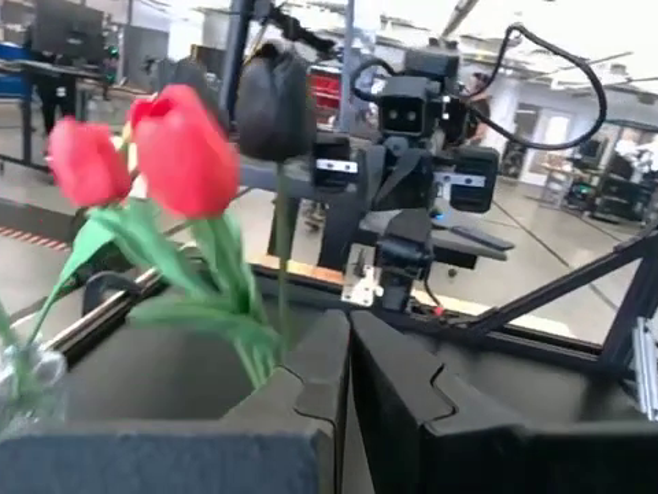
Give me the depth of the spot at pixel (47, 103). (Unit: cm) Somewhere near 402.6 cm.
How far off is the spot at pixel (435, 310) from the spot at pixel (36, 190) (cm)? My estimate is 365.0 cm.
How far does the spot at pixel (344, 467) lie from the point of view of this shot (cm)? Depth: 41.5 cm.
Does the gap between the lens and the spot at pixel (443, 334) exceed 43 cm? Yep.
